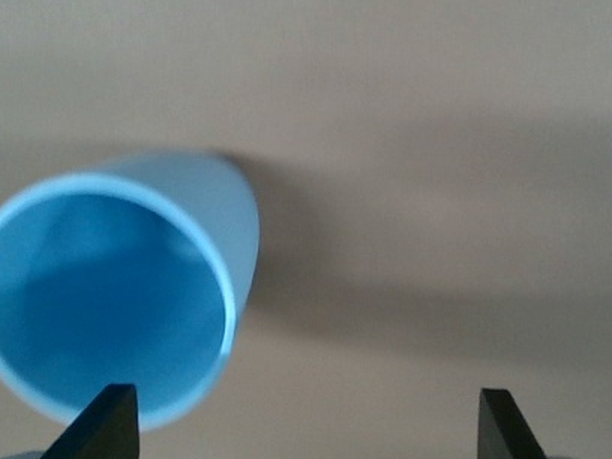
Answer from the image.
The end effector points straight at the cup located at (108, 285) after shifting 8.6 cm to the left and 1.3 cm up.
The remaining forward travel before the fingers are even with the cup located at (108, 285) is 7.1 cm.
